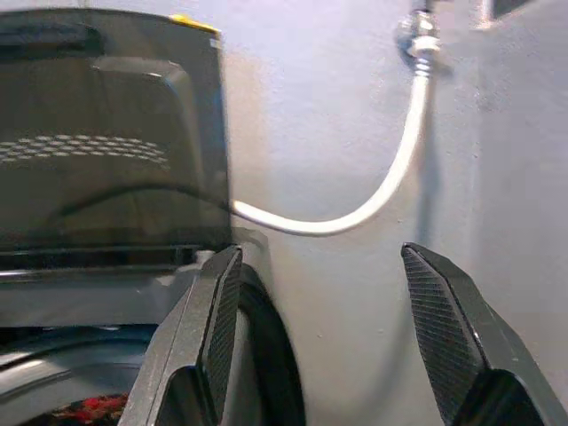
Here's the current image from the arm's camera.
### what is distance of the spot at <55, 339> to the camera
Round it. Write numbers in words.
Fifty centimetres

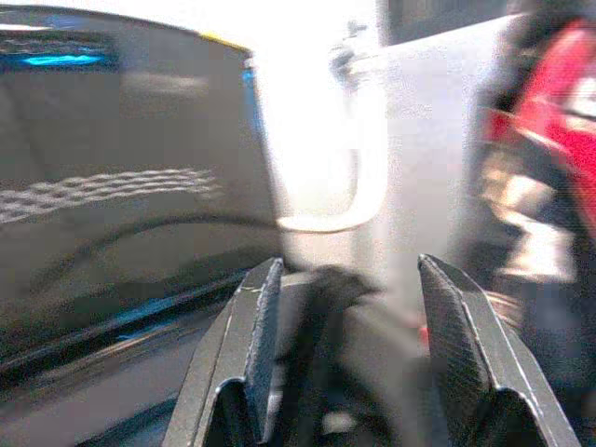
### what is distance of the spot at <278, 218> to the camera
Round it. Write numbers in words.
Forty-nine centimetres

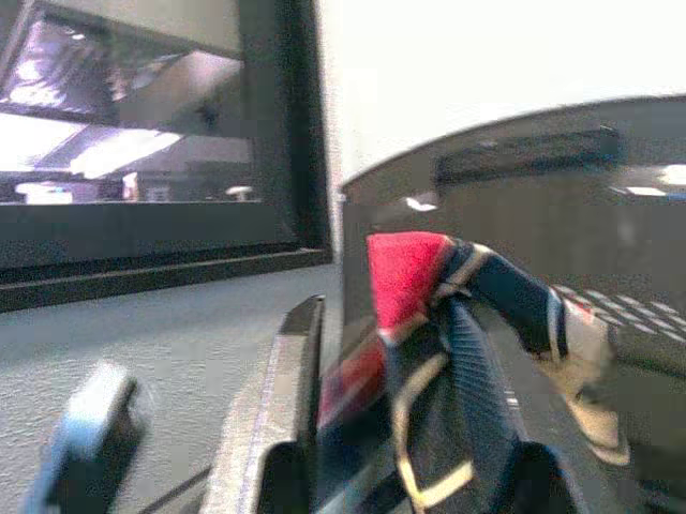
### what is distance of the spot at <486, 26> to the camera
Round it. Write numbers in words.
Fifty-two centimetres

